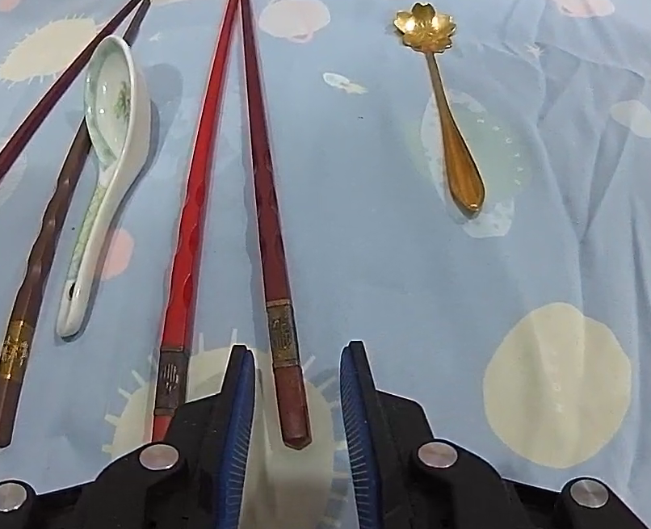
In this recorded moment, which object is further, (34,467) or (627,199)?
(627,199)

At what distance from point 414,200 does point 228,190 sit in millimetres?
63

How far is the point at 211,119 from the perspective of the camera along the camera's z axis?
185mm

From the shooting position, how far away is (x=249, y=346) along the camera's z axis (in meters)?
0.14

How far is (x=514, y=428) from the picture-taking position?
0.12m

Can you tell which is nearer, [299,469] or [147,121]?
[299,469]

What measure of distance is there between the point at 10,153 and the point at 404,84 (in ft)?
0.57

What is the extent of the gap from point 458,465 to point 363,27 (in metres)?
0.20

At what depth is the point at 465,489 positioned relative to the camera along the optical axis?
0.07 metres

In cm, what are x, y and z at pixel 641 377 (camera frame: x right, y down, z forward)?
(9.5, 3.5, 12.6)

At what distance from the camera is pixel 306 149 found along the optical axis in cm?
17.6

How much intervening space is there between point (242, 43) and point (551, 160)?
0.14m

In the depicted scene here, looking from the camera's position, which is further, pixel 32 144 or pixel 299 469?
pixel 32 144

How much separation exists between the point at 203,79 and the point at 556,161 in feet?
0.48

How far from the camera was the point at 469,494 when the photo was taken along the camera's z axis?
0.220ft

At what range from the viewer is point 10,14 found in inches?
10.08

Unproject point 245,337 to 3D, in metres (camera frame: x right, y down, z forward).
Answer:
(-0.022, 0.021, 0.140)

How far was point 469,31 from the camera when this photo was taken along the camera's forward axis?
0.702 feet

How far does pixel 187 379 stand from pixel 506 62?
18.3 cm

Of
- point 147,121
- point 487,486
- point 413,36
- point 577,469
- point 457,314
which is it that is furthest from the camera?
point 413,36

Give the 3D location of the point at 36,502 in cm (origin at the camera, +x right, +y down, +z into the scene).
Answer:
(-4.3, 3.7, 6.1)

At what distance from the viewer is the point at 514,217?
0.16m

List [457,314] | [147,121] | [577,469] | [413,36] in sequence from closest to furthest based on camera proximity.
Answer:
[577,469], [457,314], [147,121], [413,36]
